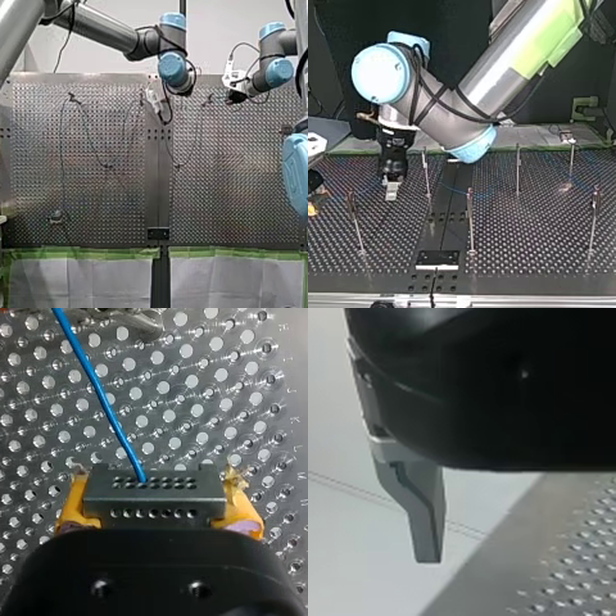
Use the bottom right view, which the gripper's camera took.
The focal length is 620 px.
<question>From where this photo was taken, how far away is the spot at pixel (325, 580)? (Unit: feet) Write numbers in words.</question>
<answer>five feet</answer>
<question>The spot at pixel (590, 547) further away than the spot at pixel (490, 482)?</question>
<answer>no</answer>
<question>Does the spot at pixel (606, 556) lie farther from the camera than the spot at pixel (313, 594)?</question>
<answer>no</answer>
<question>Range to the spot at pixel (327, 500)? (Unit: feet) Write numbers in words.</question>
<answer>six feet</answer>
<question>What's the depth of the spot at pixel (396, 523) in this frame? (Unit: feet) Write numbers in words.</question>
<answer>six feet</answer>
